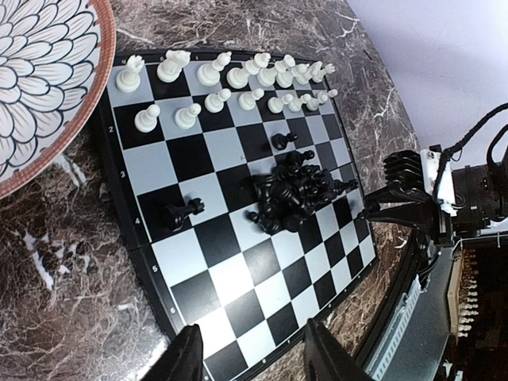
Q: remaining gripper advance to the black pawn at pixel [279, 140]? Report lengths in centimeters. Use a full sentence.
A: The gripper's remaining advance to be level with the black pawn at pixel [279, 140] is 17.4 centimeters.
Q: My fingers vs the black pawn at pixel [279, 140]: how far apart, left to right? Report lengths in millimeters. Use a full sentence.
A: In the left-right direction, the black pawn at pixel [279, 140] is displaced from the claw by 25 millimeters right.
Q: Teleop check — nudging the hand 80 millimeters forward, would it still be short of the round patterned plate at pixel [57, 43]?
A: yes
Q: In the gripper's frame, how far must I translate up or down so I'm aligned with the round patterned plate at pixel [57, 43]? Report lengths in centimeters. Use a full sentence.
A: In the gripper frame, the vertical correction needed to align with the round patterned plate at pixel [57, 43] is 12.7 centimeters up.
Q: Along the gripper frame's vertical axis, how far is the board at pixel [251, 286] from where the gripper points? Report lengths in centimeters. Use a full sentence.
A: The up/down offset of the board at pixel [251, 286] from the tool axis, in the gripper frame, is 6.6 centimeters down.
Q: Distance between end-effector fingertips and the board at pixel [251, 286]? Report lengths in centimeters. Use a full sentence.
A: The straight-line distance between the gripper tips and the board at pixel [251, 286] is 11.7 centimeters.
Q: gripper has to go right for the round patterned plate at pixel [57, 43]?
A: no
